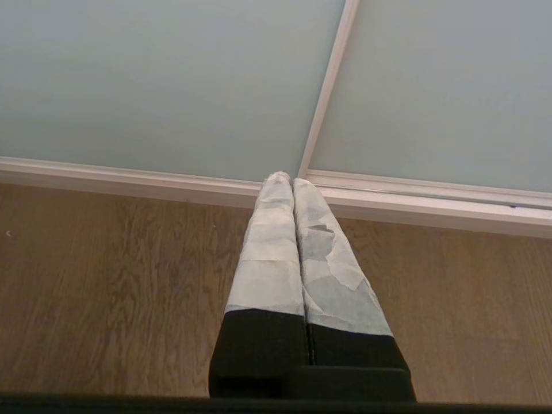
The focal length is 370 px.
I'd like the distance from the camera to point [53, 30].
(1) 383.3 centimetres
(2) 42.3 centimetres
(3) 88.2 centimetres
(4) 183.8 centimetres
(2)
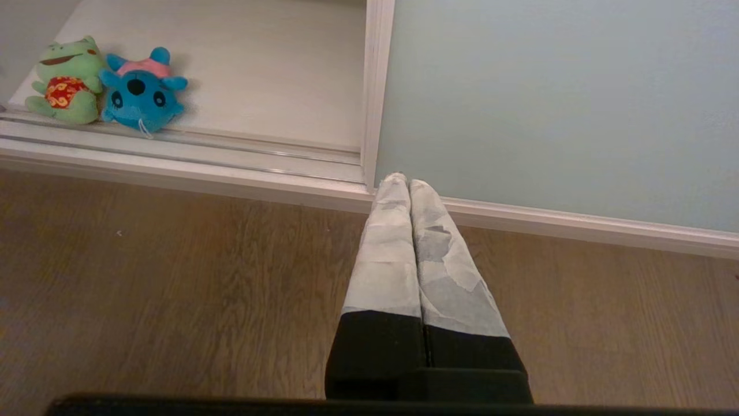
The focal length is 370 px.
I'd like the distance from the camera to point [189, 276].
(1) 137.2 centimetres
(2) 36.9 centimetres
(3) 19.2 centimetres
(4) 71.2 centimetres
(4)
